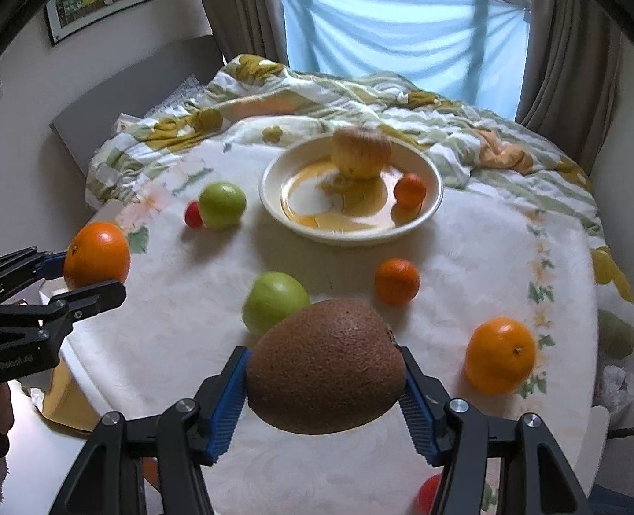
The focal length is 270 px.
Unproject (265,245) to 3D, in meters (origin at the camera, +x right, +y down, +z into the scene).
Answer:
(-0.053, -0.012, 0.276)

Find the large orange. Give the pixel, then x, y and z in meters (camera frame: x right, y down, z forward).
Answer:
[97,255], at (-0.135, -0.005, 0.126)

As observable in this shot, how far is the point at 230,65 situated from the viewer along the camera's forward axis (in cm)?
96.2

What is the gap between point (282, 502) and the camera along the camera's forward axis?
13.1 centimetres

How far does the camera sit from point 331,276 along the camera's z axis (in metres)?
0.24

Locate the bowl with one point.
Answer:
[275, 203]

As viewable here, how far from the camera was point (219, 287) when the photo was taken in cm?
25.1

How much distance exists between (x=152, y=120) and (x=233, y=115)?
36.8 centimetres

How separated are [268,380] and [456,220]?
27.1 cm

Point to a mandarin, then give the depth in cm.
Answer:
[396,281], 20.2 cm

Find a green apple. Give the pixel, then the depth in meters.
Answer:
(273, 300), 0.183 meters

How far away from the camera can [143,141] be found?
0.83 meters

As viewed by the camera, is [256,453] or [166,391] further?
[166,391]

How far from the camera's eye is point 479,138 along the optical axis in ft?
2.11

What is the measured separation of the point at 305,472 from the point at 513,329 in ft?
0.59

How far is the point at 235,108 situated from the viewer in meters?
0.88

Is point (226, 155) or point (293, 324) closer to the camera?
point (293, 324)

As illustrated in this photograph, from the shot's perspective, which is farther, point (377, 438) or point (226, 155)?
point (226, 155)

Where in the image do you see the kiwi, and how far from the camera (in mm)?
[326, 366], 82 mm

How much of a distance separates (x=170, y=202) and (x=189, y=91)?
1.22m

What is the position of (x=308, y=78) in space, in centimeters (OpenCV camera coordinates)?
(-3.5, -71.6, 90.6)

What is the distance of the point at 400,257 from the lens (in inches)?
9.86
